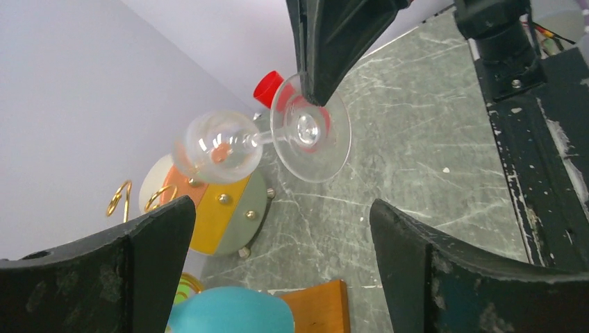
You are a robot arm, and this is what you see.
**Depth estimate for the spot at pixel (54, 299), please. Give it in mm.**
62 millimeters

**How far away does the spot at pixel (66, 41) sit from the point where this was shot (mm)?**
705 millimeters

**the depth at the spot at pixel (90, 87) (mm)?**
719 millimeters

